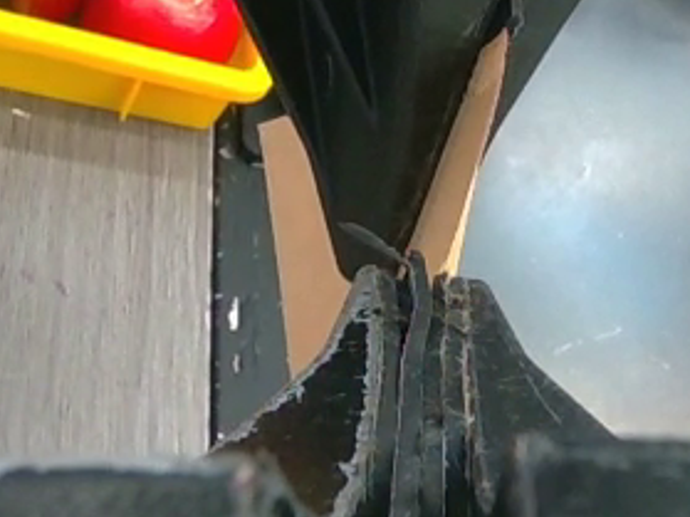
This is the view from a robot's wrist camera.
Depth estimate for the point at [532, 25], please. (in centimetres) about 16.6 cm
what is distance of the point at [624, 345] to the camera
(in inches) about 22.8 in
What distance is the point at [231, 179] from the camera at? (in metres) about 0.516 m
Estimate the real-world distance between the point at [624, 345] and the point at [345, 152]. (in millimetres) about 431 mm
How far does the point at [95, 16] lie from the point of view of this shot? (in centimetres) about 46.8 cm
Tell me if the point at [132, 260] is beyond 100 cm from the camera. nope
